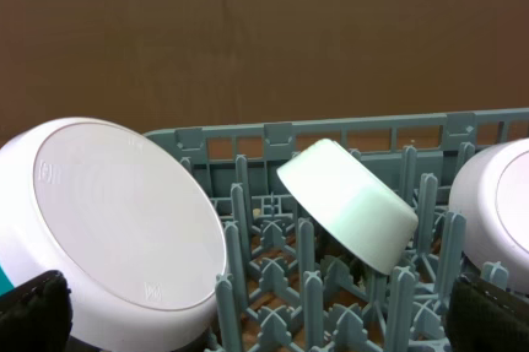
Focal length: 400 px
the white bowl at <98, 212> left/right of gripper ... left
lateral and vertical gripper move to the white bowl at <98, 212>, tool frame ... 9.9 centimeters to the left; 6.7 centimeters down
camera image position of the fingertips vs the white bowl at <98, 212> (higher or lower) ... lower
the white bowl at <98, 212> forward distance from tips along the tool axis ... 13.4 centimeters
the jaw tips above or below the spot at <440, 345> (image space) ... above
